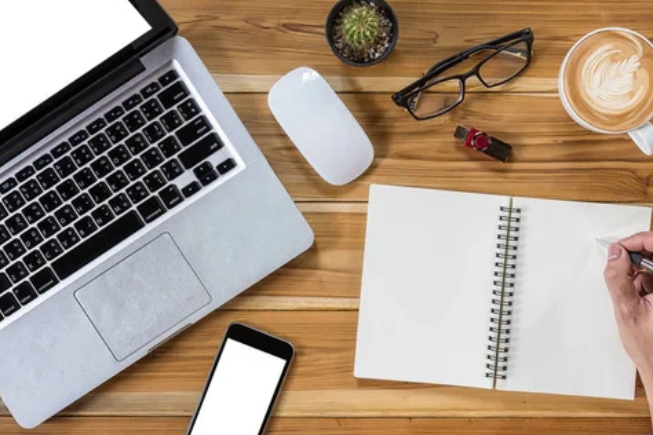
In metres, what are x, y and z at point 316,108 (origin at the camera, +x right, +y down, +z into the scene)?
(-0.01, -0.13, 0.84)

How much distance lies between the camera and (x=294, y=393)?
0.90 metres

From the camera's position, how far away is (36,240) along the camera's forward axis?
2.72 feet

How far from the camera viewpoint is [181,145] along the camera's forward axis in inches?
32.7

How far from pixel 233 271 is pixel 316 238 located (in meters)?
0.12

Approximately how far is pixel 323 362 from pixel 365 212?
20 centimetres

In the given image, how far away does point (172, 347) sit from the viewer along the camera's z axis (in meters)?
0.90

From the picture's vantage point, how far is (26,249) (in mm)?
828

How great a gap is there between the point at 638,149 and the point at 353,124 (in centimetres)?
37

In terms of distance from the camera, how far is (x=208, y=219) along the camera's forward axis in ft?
2.78

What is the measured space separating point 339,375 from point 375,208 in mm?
217

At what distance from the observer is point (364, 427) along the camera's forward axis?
90 cm

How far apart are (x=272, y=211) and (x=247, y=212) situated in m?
0.03

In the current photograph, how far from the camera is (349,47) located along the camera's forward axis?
2.85 feet

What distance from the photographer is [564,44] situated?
89cm

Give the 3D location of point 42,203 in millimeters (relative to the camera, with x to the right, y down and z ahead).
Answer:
(-333, -17, 829)

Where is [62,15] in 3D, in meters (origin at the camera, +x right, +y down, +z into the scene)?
(-0.30, -0.23, 0.79)

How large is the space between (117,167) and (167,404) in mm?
309
